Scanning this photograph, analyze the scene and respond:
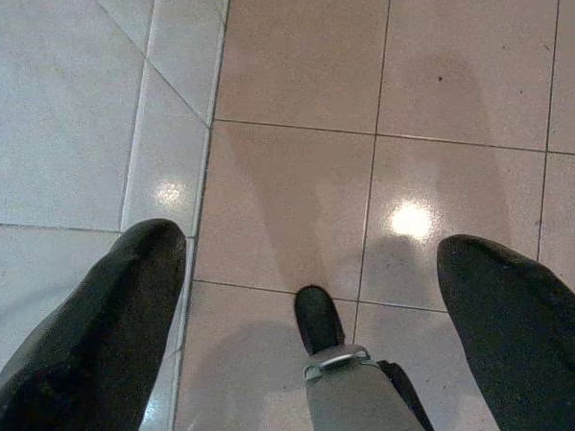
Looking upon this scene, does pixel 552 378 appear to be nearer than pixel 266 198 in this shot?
Yes

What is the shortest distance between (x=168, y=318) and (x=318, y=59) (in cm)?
65.1

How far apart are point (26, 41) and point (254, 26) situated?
0.467m

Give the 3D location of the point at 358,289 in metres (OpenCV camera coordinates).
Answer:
(0.119, 0.124, 0.656)

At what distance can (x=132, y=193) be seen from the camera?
427mm

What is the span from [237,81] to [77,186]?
410mm

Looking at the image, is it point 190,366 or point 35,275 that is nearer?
point 35,275

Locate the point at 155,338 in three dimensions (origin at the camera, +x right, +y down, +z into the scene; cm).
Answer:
(-2.8, 2.6, 8.2)

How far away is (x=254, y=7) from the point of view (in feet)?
2.222

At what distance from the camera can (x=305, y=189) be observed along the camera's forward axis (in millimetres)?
664

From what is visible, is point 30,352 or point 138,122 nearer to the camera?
point 30,352

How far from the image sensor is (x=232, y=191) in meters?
0.672

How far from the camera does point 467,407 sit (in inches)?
24.85

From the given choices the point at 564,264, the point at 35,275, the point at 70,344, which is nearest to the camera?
the point at 70,344

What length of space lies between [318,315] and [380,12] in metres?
0.516

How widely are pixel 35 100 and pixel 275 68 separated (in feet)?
1.484

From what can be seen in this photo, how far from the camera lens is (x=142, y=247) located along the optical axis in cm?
8.0

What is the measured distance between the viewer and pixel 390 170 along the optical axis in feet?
2.155

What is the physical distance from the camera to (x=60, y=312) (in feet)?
0.210

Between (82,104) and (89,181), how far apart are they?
6.8 centimetres

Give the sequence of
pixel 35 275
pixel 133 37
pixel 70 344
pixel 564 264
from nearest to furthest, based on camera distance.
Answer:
pixel 70 344 < pixel 35 275 < pixel 133 37 < pixel 564 264

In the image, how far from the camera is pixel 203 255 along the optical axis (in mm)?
670

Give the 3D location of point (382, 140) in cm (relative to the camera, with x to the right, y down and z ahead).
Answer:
(16.0, -12.6, 65.9)
